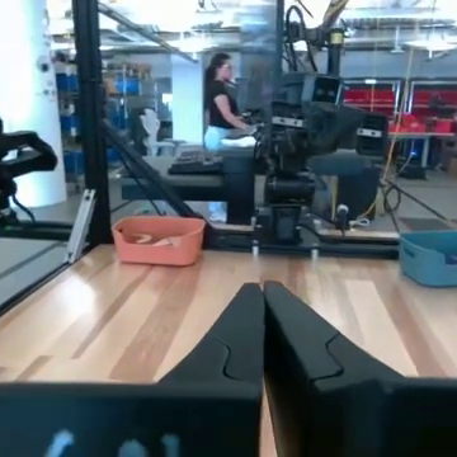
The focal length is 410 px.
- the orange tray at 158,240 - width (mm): 151
